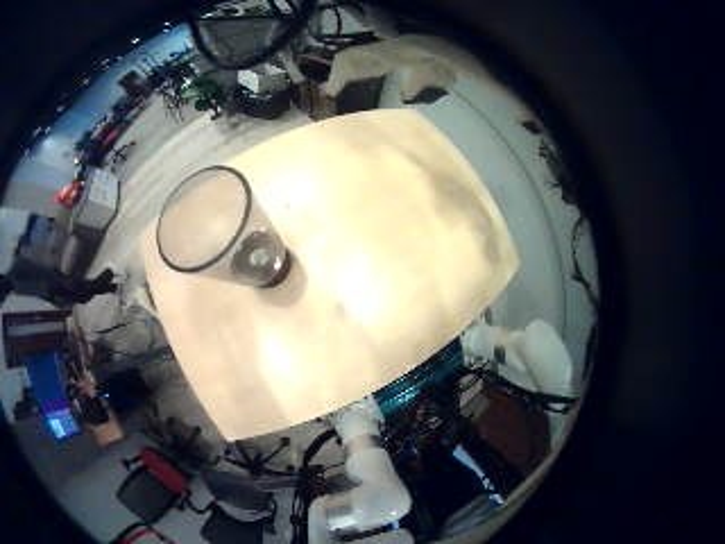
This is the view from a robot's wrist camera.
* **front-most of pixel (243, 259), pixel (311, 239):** pixel (243, 259)
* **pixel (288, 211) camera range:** 38.2 centimeters
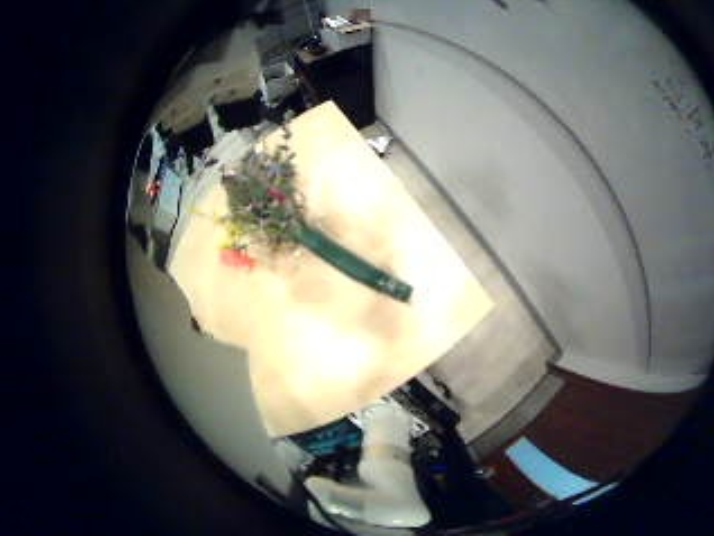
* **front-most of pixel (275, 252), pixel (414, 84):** pixel (275, 252)
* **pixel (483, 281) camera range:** 87.7 centimeters
